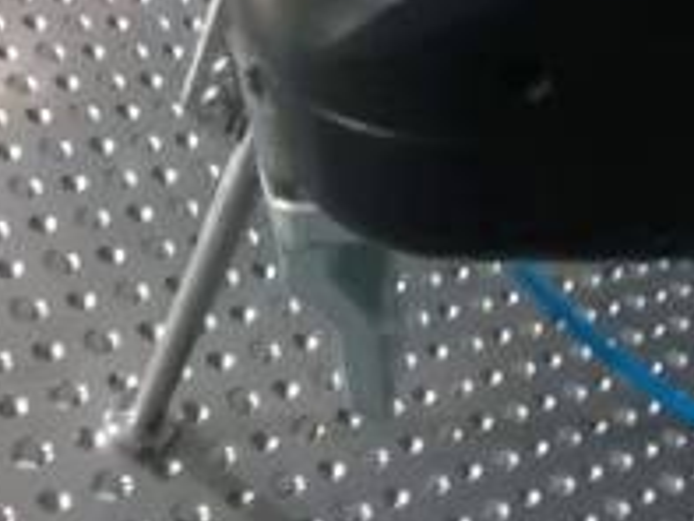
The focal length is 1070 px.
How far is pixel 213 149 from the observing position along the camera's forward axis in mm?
368

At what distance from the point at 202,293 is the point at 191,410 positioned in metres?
0.062

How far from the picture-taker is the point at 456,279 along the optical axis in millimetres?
368

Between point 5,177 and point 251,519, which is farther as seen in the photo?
point 5,177

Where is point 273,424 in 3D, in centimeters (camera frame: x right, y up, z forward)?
(-2.1, -4.6, 30.2)

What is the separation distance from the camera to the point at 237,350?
315 mm

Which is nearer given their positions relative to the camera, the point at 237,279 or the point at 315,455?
the point at 315,455

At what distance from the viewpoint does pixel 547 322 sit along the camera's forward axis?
0.372 meters

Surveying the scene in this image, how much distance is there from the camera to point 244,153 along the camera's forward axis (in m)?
0.218

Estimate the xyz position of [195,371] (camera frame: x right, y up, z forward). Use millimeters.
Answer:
(-42, -31, 306)

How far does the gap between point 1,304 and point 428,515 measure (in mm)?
127

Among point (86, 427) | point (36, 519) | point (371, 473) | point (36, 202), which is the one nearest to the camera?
point (36, 519)

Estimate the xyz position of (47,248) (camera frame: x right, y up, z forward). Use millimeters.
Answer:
(-82, 3, 317)

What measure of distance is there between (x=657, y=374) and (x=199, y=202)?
0.168 meters

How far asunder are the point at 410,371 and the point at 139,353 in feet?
0.268

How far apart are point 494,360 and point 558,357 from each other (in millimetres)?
27

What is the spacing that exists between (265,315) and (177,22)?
0.436ft

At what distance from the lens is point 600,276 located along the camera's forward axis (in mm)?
400

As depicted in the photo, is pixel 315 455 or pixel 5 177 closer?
pixel 315 455

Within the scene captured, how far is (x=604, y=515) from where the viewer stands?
1.053ft

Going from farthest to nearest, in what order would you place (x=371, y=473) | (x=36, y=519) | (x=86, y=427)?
1. (x=371, y=473)
2. (x=86, y=427)
3. (x=36, y=519)

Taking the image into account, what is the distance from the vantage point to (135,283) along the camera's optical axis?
31.9 cm

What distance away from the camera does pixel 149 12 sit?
0.403m
